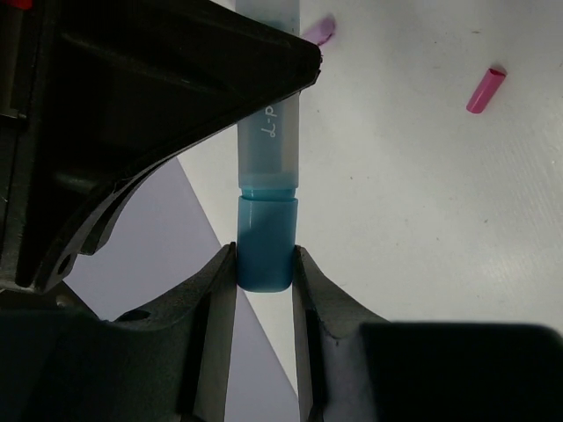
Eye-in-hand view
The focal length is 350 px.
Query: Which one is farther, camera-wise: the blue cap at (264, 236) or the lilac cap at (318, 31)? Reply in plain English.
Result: That's the lilac cap.
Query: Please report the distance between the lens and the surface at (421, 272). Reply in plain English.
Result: That's 0.364 metres.
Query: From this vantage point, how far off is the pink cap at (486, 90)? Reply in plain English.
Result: Close to 0.249 metres.
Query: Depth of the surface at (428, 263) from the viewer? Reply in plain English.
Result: Maybe 0.353 metres.
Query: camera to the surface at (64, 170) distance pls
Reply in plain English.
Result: It's about 0.102 metres away.
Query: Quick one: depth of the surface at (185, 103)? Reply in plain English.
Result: About 0.111 metres.
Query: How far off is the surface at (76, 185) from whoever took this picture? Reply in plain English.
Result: Its depth is about 0.103 metres.
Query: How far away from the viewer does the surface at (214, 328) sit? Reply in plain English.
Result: Roughly 0.090 metres.
